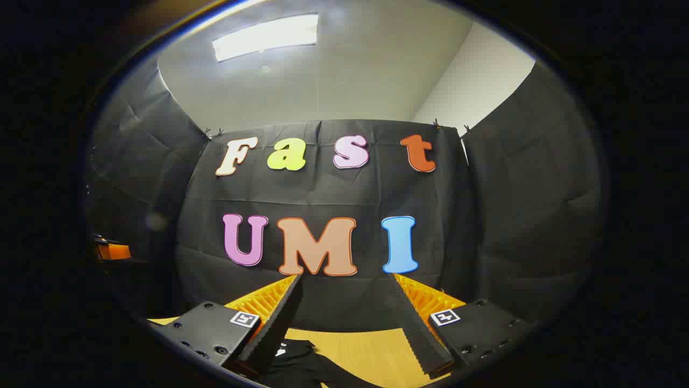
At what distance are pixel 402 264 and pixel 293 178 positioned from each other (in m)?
0.706

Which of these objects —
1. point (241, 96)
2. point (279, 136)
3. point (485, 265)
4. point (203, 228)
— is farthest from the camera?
point (241, 96)

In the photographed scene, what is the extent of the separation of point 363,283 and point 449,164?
32.75 inches

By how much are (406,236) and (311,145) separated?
2.421 ft

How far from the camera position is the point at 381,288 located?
27.55 inches

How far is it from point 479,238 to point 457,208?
0.822ft

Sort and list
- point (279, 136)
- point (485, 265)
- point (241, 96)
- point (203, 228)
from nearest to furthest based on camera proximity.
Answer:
point (485, 265), point (203, 228), point (279, 136), point (241, 96)

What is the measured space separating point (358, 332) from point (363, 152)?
3.366 ft

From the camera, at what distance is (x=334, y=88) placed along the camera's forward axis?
1652 mm

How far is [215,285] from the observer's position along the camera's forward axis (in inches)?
27.09

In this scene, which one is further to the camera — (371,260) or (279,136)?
(279,136)

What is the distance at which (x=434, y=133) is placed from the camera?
35.77 inches

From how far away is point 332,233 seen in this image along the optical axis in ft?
2.526

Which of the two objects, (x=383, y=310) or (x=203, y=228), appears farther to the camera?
(x=203, y=228)

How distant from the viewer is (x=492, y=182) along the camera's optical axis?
70.3 cm

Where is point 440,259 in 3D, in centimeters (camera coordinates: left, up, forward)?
(-47.0, -26.2, 72.2)

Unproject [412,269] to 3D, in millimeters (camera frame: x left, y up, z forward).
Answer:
(-321, -302, 719)

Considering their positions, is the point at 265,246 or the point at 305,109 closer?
the point at 265,246

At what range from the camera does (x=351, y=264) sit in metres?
0.733

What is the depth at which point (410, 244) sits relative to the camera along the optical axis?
0.753 meters

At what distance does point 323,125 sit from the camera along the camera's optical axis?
98.1 cm

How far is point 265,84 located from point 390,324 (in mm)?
2704

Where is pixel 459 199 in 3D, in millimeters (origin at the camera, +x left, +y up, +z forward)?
(-634, 68, 795)
